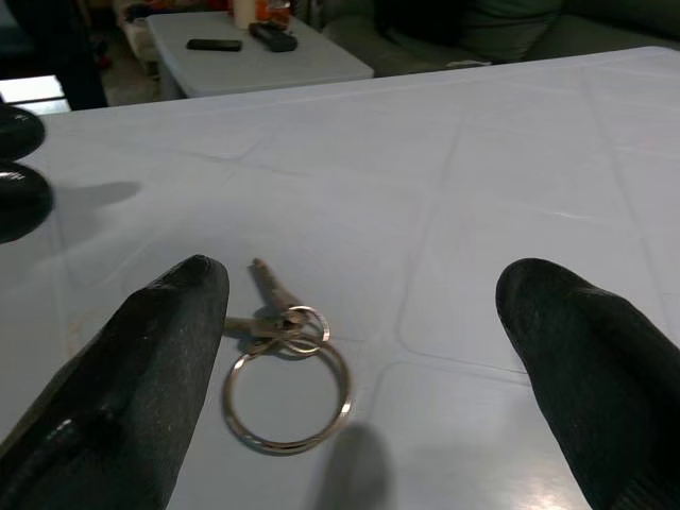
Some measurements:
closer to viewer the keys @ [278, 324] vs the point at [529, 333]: the point at [529, 333]
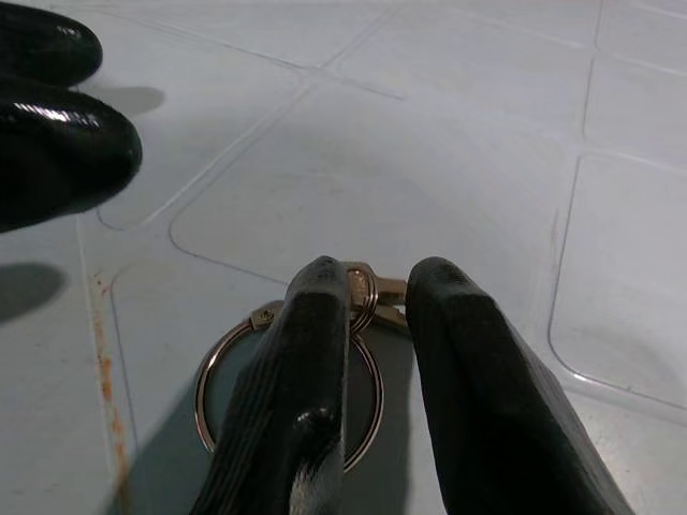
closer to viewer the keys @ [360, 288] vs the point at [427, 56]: the keys @ [360, 288]
